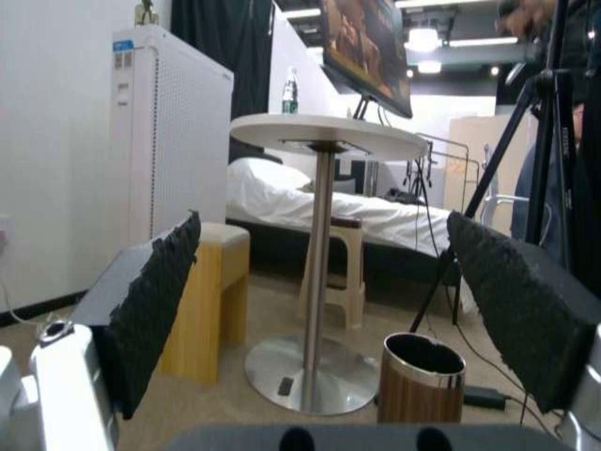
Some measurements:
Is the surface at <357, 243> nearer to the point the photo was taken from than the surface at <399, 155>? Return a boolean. False
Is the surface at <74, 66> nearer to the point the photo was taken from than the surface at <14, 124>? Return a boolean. False
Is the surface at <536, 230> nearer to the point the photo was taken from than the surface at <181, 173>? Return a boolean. True
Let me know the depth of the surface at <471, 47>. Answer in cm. 531
